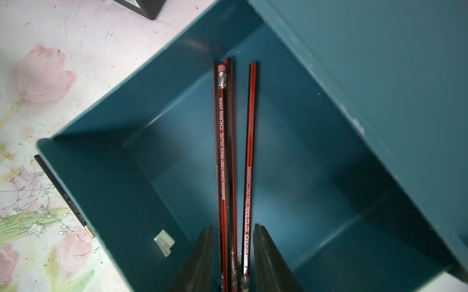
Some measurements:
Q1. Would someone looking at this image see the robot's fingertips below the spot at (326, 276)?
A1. no

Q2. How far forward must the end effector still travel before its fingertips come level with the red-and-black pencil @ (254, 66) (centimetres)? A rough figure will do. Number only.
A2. 9

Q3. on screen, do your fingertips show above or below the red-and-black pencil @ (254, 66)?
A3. below

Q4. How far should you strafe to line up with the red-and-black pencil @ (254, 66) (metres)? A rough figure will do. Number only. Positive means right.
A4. +0.02

